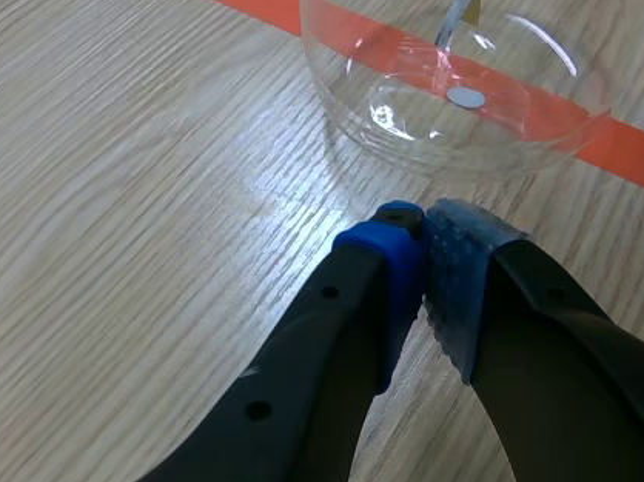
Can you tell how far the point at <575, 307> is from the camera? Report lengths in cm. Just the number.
10.6
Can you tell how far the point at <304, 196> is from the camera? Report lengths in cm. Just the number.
17.7
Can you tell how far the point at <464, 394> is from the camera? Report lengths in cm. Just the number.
14.2
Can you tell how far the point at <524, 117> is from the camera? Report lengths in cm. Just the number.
18.0
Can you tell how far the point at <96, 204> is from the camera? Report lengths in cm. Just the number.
18.5
